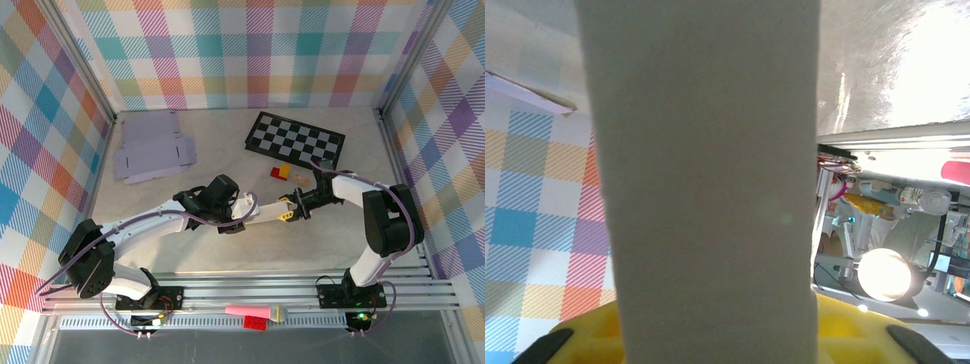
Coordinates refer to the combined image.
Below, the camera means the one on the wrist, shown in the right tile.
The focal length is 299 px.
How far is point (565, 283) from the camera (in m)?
0.740
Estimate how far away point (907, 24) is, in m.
0.097
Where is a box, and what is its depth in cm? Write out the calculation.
Location: (704, 174)
Edge pixels: (602, 182), (815, 182)
Span in the image = 815 - 602 = 213 px
Real span ≈ 3.8 cm
Depth = focal length × real span / span in the image = 299 × 3.8 / 213 = 5.3 cm
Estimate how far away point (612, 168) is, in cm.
5.1
